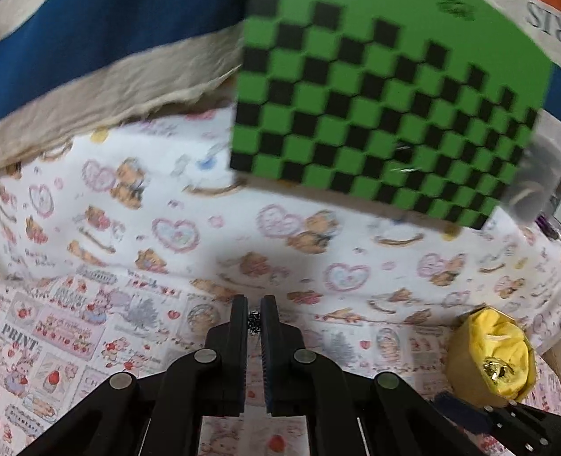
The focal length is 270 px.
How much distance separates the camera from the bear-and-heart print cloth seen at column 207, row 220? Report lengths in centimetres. 18 cm.
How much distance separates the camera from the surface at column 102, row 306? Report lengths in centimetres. 20 cm.
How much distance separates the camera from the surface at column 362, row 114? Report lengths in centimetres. 11 cm.
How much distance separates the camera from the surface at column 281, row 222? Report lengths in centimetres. 18 cm.
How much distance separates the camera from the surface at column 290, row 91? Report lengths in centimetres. 11 cm.
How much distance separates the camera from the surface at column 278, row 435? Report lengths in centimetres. 15 cm.
